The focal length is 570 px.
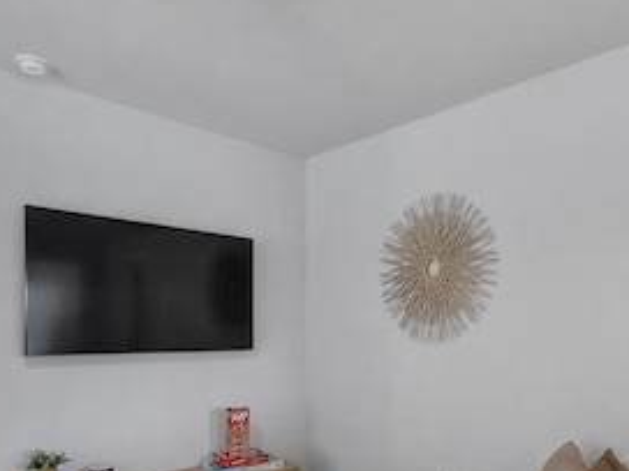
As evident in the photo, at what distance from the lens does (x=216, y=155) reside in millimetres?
3751

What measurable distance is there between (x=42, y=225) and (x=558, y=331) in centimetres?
252

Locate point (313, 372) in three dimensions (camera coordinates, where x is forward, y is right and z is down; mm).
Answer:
(3872, 12, 970)

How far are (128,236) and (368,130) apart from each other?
152 centimetres

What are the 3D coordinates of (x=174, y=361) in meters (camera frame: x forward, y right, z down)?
(3.38, -0.79, 0.76)

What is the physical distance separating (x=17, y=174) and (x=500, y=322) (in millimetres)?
2462

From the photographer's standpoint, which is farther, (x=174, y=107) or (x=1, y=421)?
(x=174, y=107)

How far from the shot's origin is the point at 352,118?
135 inches

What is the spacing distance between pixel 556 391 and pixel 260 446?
1986mm

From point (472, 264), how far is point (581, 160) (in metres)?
0.72

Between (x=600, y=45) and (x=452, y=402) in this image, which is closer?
(x=600, y=45)

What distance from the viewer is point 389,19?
2.39m

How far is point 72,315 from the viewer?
301 cm

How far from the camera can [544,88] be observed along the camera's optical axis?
2765mm

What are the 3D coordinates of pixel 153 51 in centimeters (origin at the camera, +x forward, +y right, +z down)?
(278, -67, -76)

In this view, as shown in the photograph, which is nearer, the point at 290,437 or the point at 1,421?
the point at 1,421

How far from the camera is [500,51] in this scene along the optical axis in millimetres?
2591

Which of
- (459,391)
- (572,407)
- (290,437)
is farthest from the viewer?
(290,437)

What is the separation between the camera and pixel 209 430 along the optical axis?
3.42 m

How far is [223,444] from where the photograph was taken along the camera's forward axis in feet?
11.3

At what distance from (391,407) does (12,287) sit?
2074 mm

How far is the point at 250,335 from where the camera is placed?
12.0 feet

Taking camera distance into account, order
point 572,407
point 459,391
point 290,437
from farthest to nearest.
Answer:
point 290,437 → point 459,391 → point 572,407
